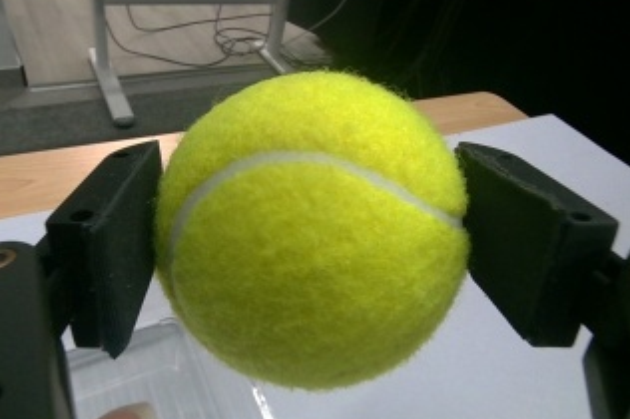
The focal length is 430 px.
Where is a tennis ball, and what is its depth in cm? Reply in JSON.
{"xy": [312, 244], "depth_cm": 8.0}
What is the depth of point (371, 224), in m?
0.081
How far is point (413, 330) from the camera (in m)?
0.089
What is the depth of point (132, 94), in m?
1.686
